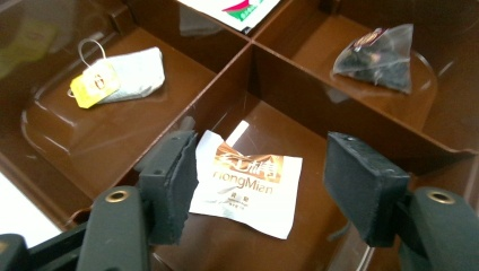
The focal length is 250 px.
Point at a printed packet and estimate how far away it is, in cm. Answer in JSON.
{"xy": [246, 189], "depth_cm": 14.4}
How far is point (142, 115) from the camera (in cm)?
17.2
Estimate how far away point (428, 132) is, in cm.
16.4
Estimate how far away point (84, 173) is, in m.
0.152
